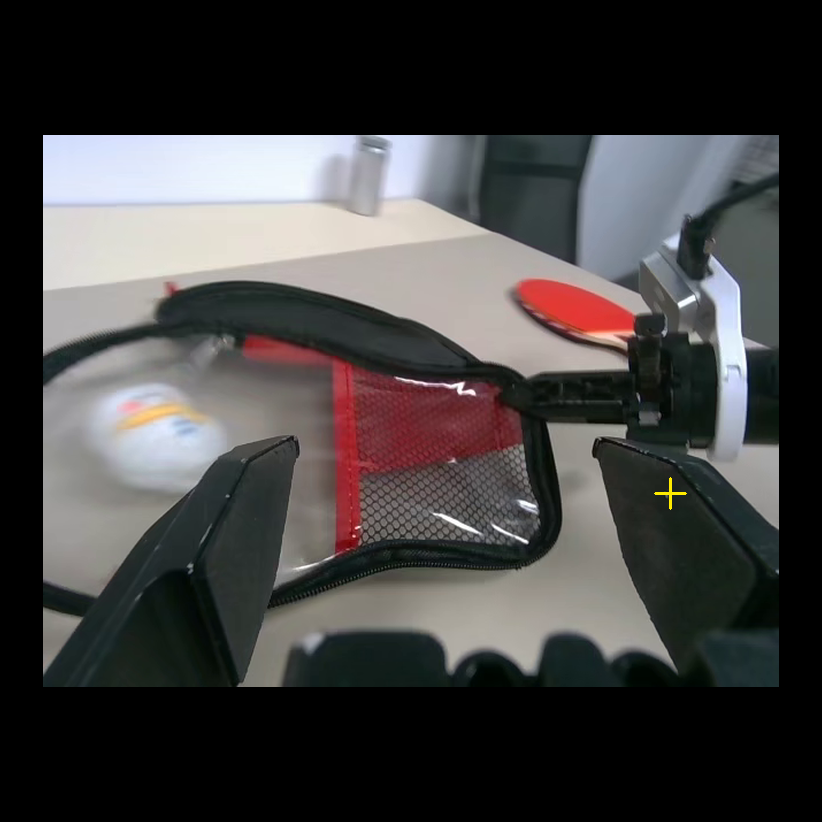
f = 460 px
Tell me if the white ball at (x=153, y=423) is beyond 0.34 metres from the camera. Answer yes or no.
no
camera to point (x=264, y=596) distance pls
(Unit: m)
approximately 0.078 metres
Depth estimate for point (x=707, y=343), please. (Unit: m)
approximately 0.204 metres
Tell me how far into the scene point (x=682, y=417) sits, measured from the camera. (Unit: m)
approximately 0.205 metres
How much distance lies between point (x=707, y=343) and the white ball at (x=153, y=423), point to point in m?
approximately 0.258 metres
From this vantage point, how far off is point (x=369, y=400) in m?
approximately 0.271 metres
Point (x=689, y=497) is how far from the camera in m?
approximately 0.070 metres
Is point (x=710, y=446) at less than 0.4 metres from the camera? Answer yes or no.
yes
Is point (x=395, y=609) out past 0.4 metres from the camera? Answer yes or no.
no
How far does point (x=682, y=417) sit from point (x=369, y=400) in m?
approximately 0.162 metres
